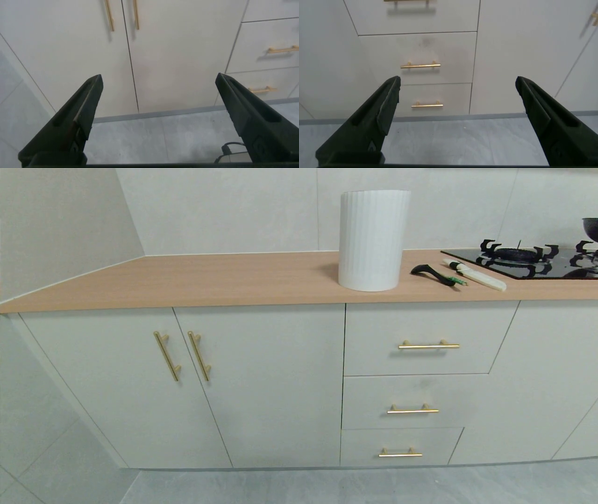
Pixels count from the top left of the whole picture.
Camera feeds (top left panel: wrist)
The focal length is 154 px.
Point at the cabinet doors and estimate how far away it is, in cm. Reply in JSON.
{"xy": [187, 51], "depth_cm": 58.9}
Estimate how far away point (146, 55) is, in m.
0.582
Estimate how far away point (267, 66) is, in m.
0.674
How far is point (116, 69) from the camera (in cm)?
61.0
